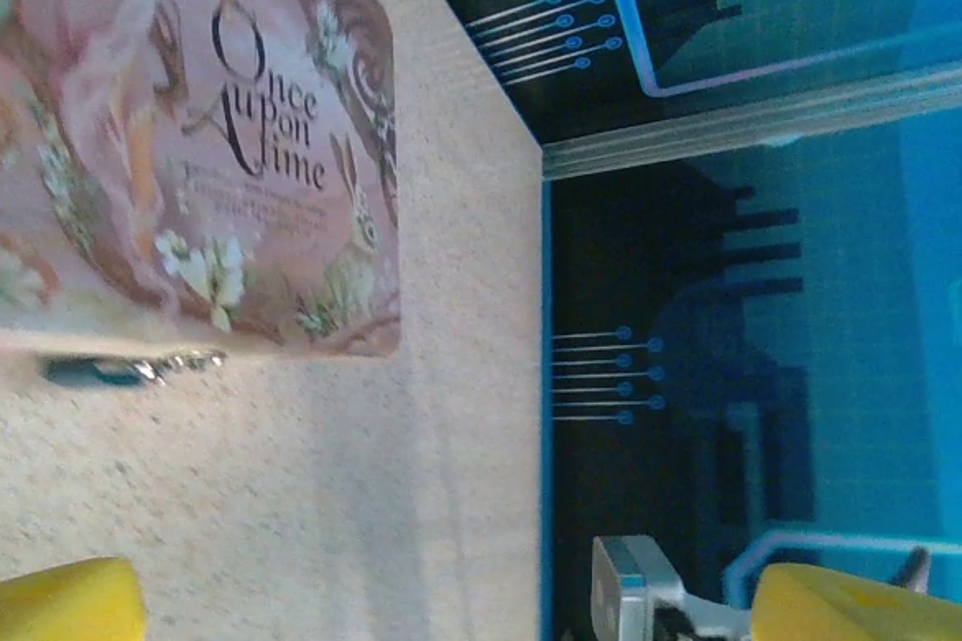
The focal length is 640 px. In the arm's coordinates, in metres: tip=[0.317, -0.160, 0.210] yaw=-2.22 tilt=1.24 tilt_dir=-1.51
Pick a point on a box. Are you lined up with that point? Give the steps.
Box: pixel (157, 145)
Going straight down, the gripper lands: left of the picture
Error right in the picture ≈ 0.031 m
Error up in the picture ≈ 0.114 m
Picture right, in the arm's axes = (cos(yaw), sin(yaw)) = (cos(-2.22), sin(-2.22)) = (-0.605, -0.797)
Picture up, in the arm's axes = (-sin(yaw), cos(yaw)) = (0.797, -0.605)
Move = error right × picture right + error up × picture up = 0.031 × (-0.605, -0.797) + 0.114 × (0.797, -0.605) = (0.072, -0.094) m
New position = tip + move = (0.317, -0.160) + (0.072, -0.094) = (0.389, -0.254) m
Length of the move = √(0.072² + (-0.094)²) = 0.118 m
Lined up (within 0.02 m)? 0.118 ≥ 0.02, so no
